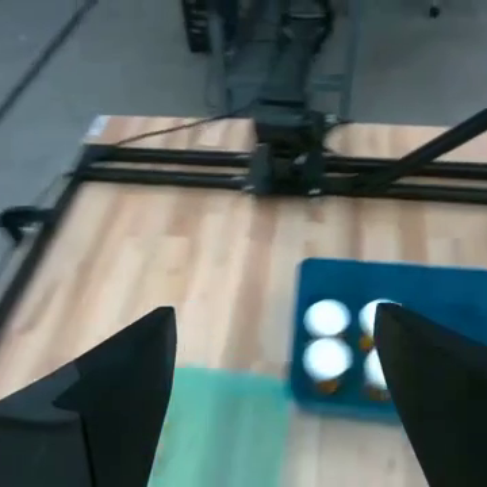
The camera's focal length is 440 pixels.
Prompt: Is the light green tray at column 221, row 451 left or right of the gripper, and by how much? In cm, please. Leave out the unit. Use signs: + is left.
Response: +2.4

Prompt: What offset, measured in the gripper's frame, separates the fingertips from the white cap at column 326, row 353? In cm, please. Leave out the unit. Use signs: + is left and down and forward.
Response: [-9.1, +21.6, +31.4]

Prompt: Wrist camera view: which way, up or down, to aim the gripper at the light green tray?
Response: down

Prompt: What's the camera depth reading for the light green tray? In cm, please. Leave out the unit.
Response: 49.2

